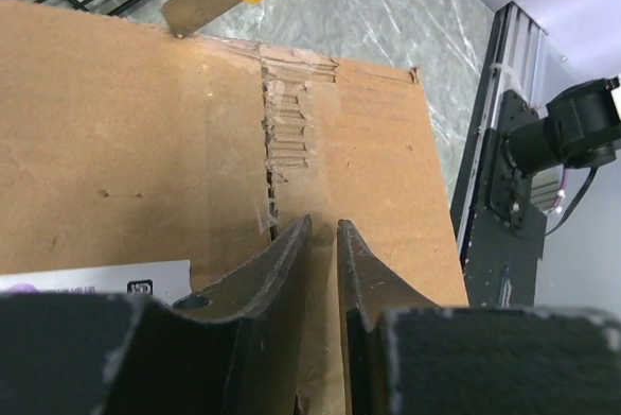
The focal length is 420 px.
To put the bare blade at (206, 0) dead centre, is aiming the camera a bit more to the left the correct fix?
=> yes
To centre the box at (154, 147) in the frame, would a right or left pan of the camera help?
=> left
